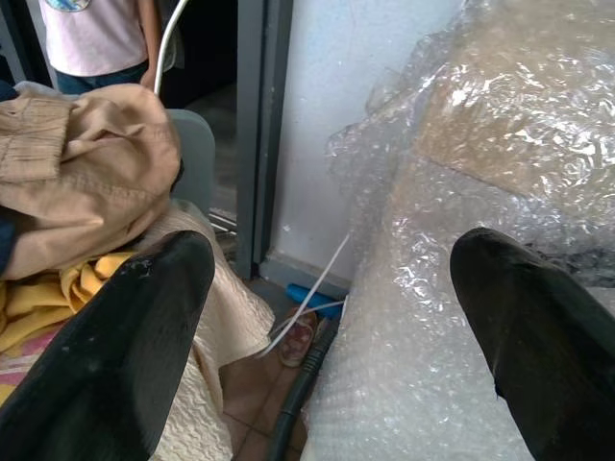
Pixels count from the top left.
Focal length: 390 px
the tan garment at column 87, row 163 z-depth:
25.4 cm
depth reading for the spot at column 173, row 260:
7.9 cm
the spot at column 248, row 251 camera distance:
96.8 cm
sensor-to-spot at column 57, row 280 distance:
25.3 cm
